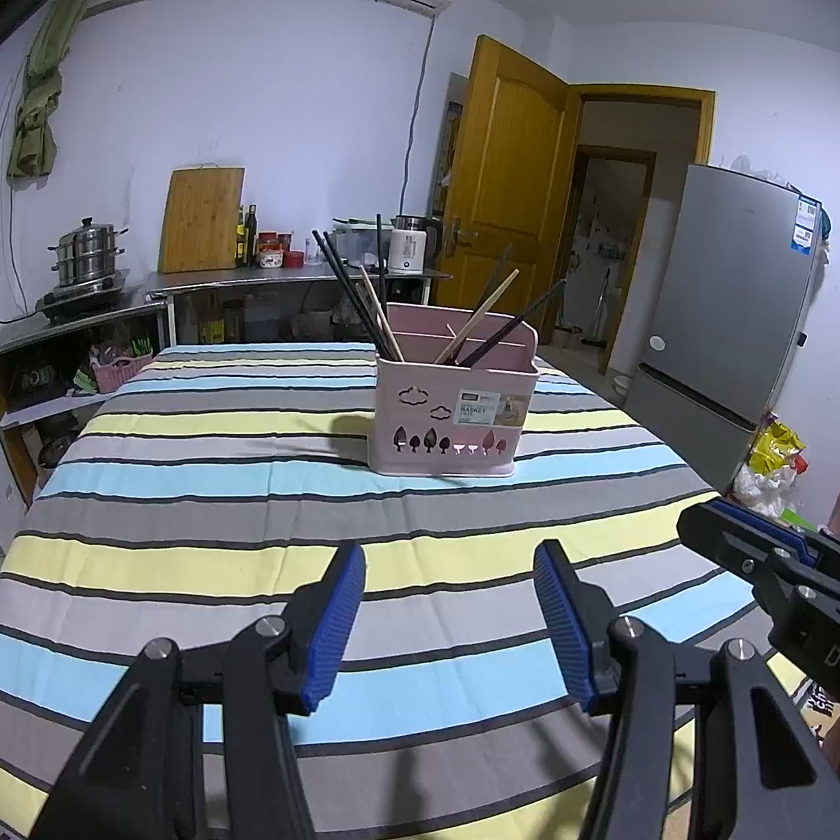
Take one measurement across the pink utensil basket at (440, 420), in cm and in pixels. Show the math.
True size ≈ 13.8 cm
Opposite edges: (376, 387), (529, 402)
Size in pixels = sqrt((529 - 376)^2 + (402 - 387)^2) = 154 px
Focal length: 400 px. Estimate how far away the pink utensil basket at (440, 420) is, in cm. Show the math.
Depth = focal length * true size / size in pixels = 400 * 13.8 / 154 = 35.8 cm
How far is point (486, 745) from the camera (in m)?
0.170
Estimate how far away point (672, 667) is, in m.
0.060
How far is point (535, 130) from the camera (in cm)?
150.6
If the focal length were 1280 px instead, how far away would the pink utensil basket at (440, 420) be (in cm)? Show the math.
Depth = focal length * true size / size in pixels = 1280 * 13.8 / 154 = 114.7 cm
